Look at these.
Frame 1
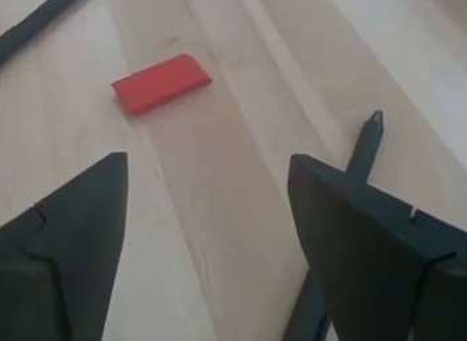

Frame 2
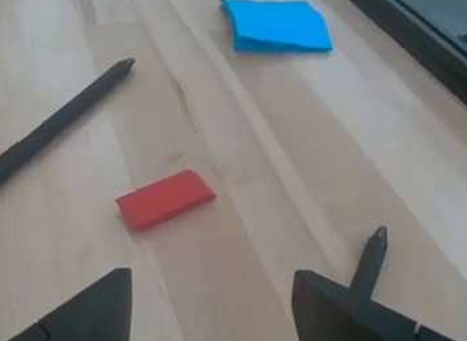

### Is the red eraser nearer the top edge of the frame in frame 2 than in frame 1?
no

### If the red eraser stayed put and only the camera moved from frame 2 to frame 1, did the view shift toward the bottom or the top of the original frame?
the bottom

